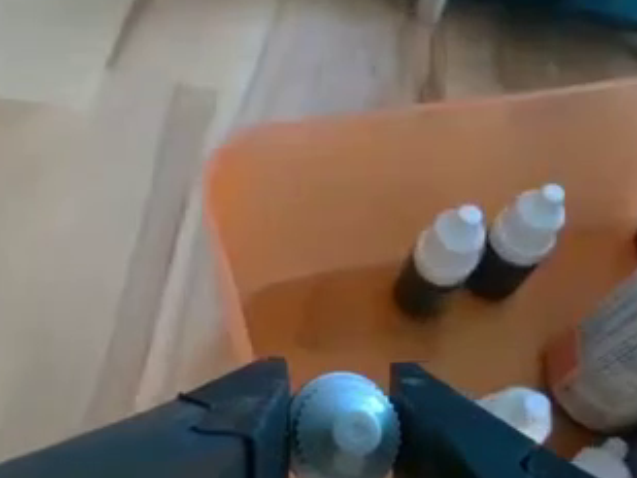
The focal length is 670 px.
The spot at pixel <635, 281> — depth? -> 6.4 inches.
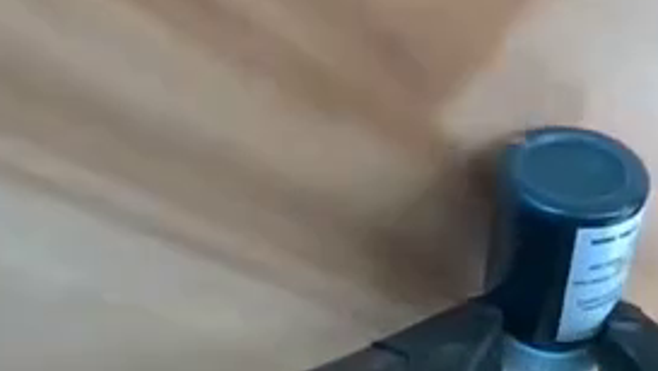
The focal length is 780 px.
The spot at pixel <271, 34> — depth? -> 3.6 inches.
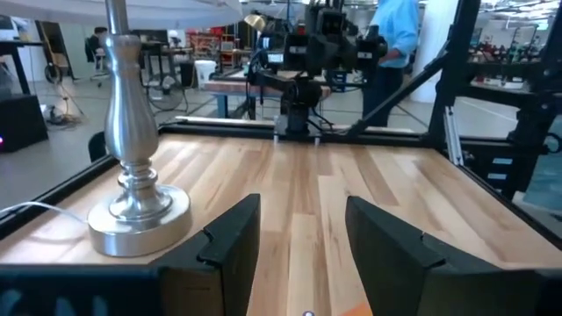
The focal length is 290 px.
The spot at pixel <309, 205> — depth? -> 18.5 inches.
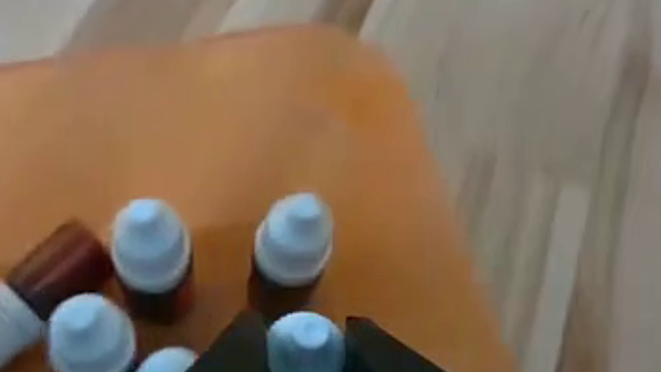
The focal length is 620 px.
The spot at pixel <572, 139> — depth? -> 9.1 inches.
